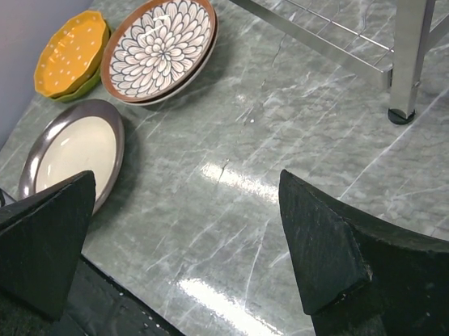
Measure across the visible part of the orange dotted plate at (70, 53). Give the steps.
Real size ~ 19.2 cm
Edge pixels: (48, 96), (98, 11)
Apparent size = sqrt((98 - 48)**2 + (96 - 11)**2) = 99 px
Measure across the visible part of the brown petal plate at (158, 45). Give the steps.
Real size ~ 20.2 cm
Edge pixels: (113, 95), (208, 0)
Apparent size = sqrt((208 - 113)**2 + (95 - 0)**2) = 134 px
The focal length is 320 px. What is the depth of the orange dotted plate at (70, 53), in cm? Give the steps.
Depth = focal length * real size / apparent size = 320 * 19.2 / 99 = 62.1 cm
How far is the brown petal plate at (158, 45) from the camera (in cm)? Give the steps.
Depth = focal length * real size / apparent size = 320 * 20.2 / 134 = 48.2 cm
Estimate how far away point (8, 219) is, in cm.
8.7
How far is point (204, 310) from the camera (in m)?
0.34
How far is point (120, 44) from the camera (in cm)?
54.6
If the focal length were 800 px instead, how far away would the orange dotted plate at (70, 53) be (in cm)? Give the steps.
Depth = focal length * real size / apparent size = 800 * 19.2 / 99 = 155.2 cm
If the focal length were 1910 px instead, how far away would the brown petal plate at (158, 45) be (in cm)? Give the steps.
Depth = focal length * real size / apparent size = 1910 * 20.2 / 134 = 287.9 cm
